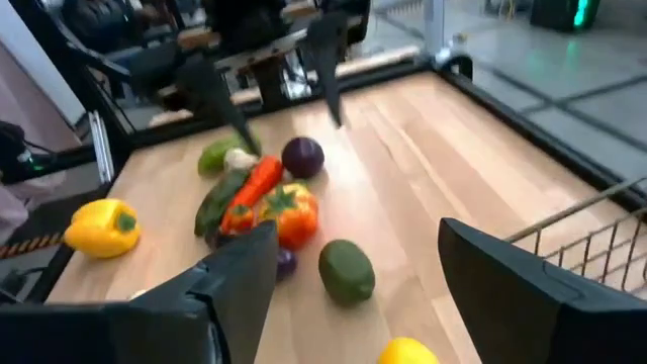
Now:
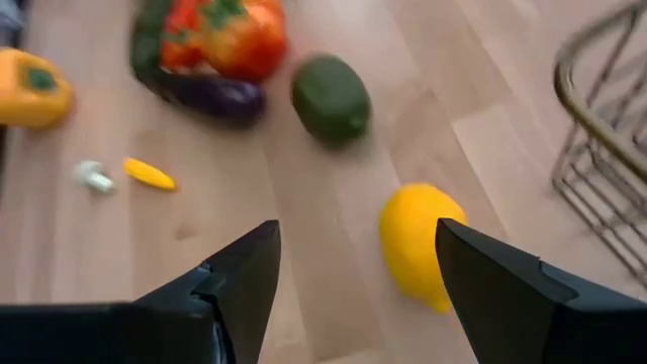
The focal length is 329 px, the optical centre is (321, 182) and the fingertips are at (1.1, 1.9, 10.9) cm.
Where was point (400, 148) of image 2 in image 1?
[393, 313]
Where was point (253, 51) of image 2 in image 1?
[295, 229]
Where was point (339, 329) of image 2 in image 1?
out of view
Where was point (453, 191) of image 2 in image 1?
[432, 351]
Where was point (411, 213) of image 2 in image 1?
[401, 358]
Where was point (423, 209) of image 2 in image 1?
[410, 356]
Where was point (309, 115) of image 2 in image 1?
[331, 279]
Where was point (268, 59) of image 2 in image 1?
[303, 236]
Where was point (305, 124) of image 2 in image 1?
[325, 285]
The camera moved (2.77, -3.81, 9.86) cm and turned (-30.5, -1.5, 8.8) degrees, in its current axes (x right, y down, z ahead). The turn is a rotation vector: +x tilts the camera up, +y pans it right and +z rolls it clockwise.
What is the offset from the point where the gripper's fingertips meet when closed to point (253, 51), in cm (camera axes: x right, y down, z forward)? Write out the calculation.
Match in image 1: (295, 229)
Lens distortion: small
Without the rotation = (295, 229) rotated by (30.5, 1.5, -8.8) degrees = (296, 51)
Shift in x = 296 - 253 = 43 px
Pixels from centre = 296 - 321 = -25 px
Depth = (focal length * move right - pixels from centre * move ahead) / shift = (329 * 2.77 - (-25) * 9.86) / 43 = (911.33 - (-246.5)) / 43 = 1157.83 / 43 = 26.9 cm
Right of the camera = (x - centre x) * depth / focal length = (253 - 321) * 26.9 / 329 = -5.6 cm
Down from the camera = (y - centre y) * depth / focal length = (51 - 182) * 26.9 / 329 = -10.7 cm
Offset = (right, down, depth) - fingertips = (-5.6, -10.7, 26.9) - (1.1, 1.9, 10.9) = (-6.7, -12.6, 16.0) cm
Would the fingertips close on that exact spot? no
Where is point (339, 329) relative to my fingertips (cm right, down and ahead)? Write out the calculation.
Match in image 1: out of view, so can't triangulate
Depth ≈ 21.0 cm
Right of the camera = (x - centre x) * depth / focal length = (339 - 321) * 21.0 / 329 = 1.1 cm
Down from the camera = (y - centre y) * depth / focal length = (329 - 182) * 21.0 / 329 = 9.4 cm
Offset = (right, down, depth) - fingertips = (1.1, 9.4, 21.0) - (1.1, 1.9, 10.9) = (0.0, 7.5, 10.1) cm
Would the fingertips close on that exact spot? no
